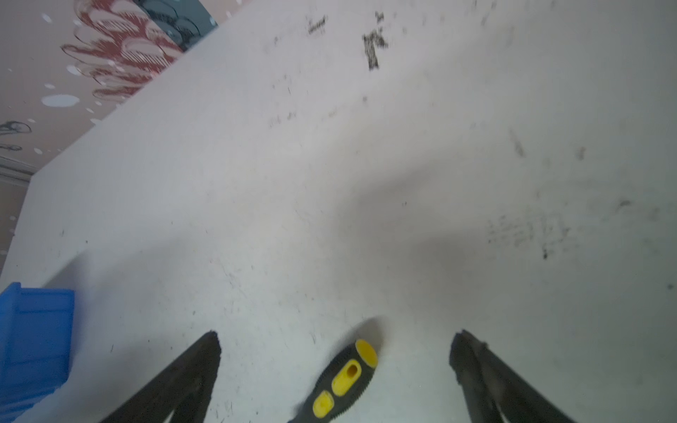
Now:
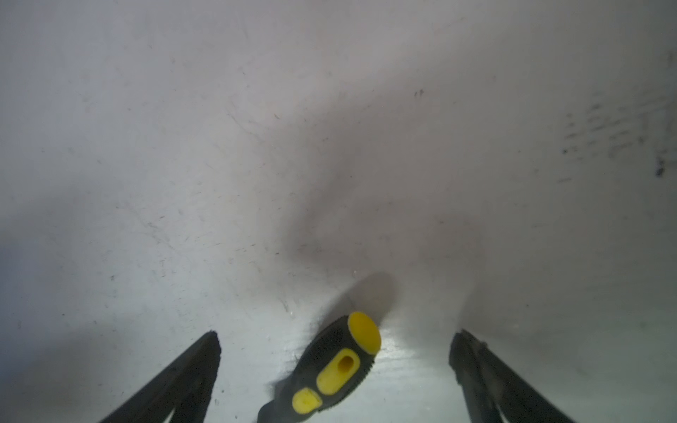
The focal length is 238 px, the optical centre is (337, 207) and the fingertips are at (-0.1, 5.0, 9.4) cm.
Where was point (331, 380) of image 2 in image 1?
[341, 383]
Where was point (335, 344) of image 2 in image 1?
[346, 356]
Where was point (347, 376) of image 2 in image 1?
[353, 381]
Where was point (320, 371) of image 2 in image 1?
[334, 376]
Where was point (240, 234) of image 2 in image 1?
[289, 284]
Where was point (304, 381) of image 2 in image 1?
[322, 386]
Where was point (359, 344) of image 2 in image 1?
[362, 357]
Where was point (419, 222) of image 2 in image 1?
[404, 281]
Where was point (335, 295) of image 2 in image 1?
[349, 331]
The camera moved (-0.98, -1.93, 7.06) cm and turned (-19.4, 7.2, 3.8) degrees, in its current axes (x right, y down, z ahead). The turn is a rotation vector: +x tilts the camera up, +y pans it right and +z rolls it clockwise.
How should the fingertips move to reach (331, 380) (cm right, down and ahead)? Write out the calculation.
Match in image 1: (341, 383)
Lens distortion: small
Corrected for the turn = (341, 383) rotated by (19.4, -7.2, -3.8) degrees = (320, 281)
Parallax in y = 281 - 380 = -99 px
Pixels from centre = 281 - 207 = 74 px
Depth = (focal length * move down - pixels from centre * move ahead) / parallax = (238 * (-1.93) - 74 * 7.06) / (-99) = (-459.34 - 522.44) / (-99) = -981.78 / (-99) = 9.9 cm
Right of the camera ≈ -0.3 cm
Down from the camera ≈ 6.8 cm
From the fingertips = (right, down, depth) - fingertips = (-0.3, 6.8, 9.9) - (-0.1, 5.0, 9.4) = (-0.2, 1.8, 0.5) cm
Between the fingers? maybe
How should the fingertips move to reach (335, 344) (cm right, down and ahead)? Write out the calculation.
Match in image 1: (346, 356)
Lens distortion: small
Corrected for the turn = (346, 356) rotated by (19.4, -7.2, -3.8) degrees = (323, 261)
Parallax in y = 261 - 344 = -83 px
Pixels from centre = 261 - 207 = 54 px
Depth = (focal length * move down - pixels from centre * move ahead) / parallax = (238 * (-1.93) - 54 * 7.06) / (-83) = (-459.34 - 381.24) / (-83) = -840.58 / (-83) = 10.1 cm
Right of the camera ≈ -0.1 cm
Down from the camera ≈ 5.5 cm
From the fingertips = (right, down, depth) - fingertips = (-0.1, 5.5, 10.1) - (-0.1, 5.0, 9.4) = (0.0, 0.5, 0.7) cm
Between the fingers? yes
